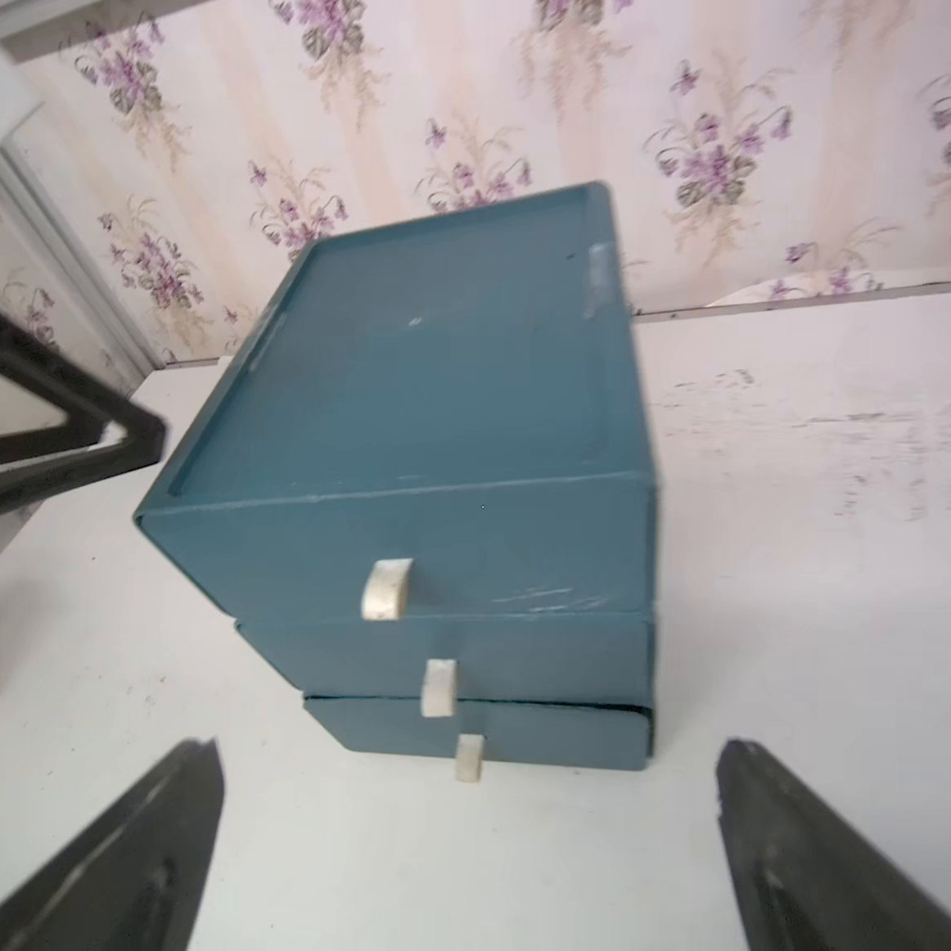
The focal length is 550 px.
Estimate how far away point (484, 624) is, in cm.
22.3
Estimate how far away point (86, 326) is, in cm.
76.4
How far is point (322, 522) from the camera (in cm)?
19.5
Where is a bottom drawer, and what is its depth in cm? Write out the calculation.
Position in the image: (529, 731)
Endpoints: (320, 723), (650, 739)
Size in the image = sqrt((650 - 320)^2 + (739 - 723)^2) = 330 px
Real size ≈ 18.1 cm
Depth = focal length * real size / size in the image = 550 * 18.1 / 330 = 30.2 cm
